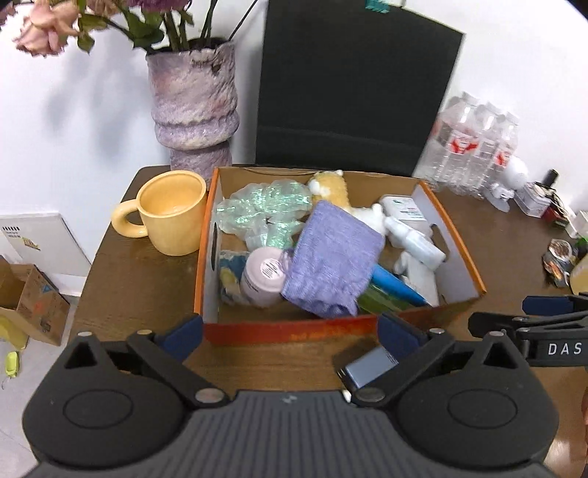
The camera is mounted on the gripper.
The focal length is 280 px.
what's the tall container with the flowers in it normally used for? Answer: Holding and displaying flowers
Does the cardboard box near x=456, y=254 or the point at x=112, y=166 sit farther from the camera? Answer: The point at x=112, y=166
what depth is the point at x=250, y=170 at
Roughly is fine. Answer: ~15 in
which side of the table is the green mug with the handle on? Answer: The mug with the handle is yellow, not green, and it's on the left side of the table.
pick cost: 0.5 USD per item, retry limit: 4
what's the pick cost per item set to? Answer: The pick cost is 0.5 USD per item.
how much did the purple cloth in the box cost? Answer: Can't tell what the cloth cost from a photo.
